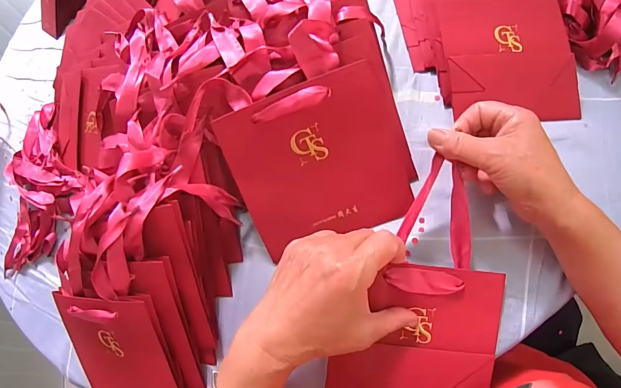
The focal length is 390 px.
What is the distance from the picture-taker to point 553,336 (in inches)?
16.45

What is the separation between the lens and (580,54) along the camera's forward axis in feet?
1.058

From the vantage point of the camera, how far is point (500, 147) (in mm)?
251

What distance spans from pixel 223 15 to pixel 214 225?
21.5 cm

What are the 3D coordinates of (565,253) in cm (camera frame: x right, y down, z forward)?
(19.5, 4.6, 24.8)

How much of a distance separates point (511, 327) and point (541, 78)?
0.242 meters

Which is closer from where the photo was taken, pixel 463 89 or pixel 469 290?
pixel 469 290

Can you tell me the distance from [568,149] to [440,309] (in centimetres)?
19.9

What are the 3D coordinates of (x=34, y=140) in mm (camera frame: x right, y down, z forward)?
(-427, -84, 473)

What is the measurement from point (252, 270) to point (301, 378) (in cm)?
10.8

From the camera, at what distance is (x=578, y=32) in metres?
0.319

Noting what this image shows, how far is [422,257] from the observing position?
31.6 cm

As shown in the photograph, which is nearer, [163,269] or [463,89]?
[163,269]

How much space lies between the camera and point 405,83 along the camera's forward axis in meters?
0.373

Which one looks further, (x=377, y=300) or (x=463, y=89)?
(x=463, y=89)

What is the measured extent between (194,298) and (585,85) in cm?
44.3

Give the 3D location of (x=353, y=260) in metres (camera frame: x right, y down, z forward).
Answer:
(0.028, 0.043, 0.247)

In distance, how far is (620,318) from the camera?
0.213 metres

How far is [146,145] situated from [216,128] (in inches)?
2.75

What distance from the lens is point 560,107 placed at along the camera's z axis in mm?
316

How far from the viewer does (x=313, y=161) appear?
320mm
